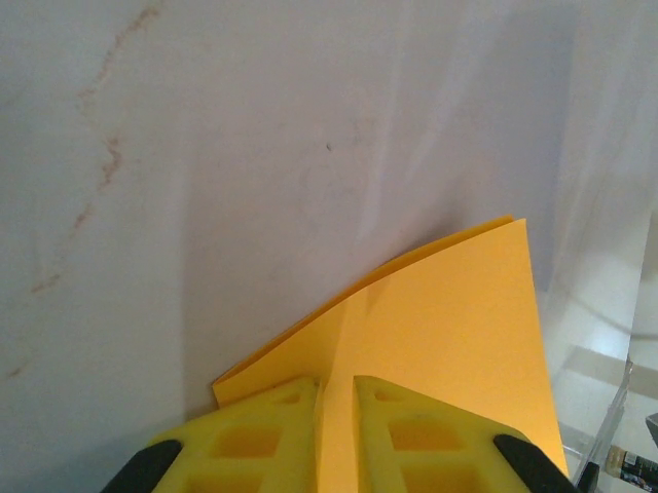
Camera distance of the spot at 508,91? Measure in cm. 14.3
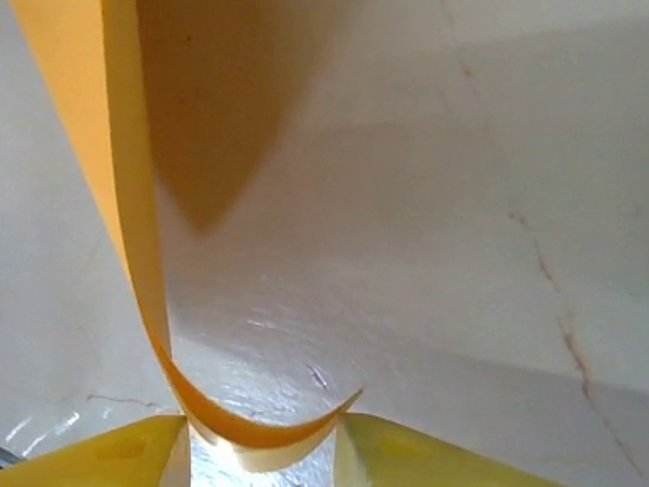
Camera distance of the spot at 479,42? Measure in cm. 9.3
